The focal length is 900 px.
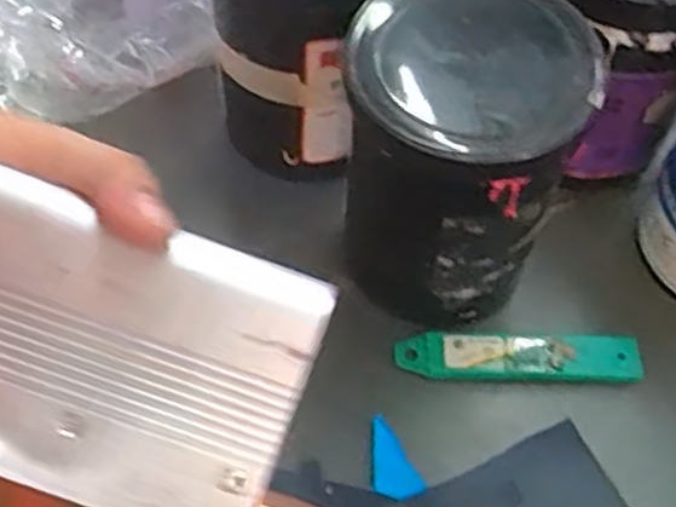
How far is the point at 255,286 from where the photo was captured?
28.5 centimetres

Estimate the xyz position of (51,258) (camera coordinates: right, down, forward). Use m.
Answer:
(-0.089, 0.001, 0.277)

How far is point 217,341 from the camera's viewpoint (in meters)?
0.28

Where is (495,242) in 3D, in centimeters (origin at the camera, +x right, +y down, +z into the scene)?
(7.2, -0.5, 41.5)

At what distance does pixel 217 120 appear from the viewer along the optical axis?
1.745 feet

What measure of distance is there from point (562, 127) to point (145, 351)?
190 mm

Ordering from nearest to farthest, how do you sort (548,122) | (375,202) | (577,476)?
(548,122), (375,202), (577,476)

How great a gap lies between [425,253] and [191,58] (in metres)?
0.20

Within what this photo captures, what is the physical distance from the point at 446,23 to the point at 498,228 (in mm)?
93

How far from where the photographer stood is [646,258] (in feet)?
1.65

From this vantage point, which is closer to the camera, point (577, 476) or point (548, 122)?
point (548, 122)

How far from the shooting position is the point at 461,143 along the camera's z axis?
1.203 ft

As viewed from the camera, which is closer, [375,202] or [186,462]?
[186,462]

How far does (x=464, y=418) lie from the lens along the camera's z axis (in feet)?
1.51

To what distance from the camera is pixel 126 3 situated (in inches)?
22.38

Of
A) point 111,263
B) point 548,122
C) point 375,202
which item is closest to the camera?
point 111,263

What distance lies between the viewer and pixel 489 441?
1.486ft

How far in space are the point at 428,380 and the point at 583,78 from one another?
0.18 meters

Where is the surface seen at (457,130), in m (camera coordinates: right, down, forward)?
(0.049, -0.051, 0.370)

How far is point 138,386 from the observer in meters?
0.28

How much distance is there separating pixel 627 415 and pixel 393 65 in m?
0.22

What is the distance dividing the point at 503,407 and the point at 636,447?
0.07 m
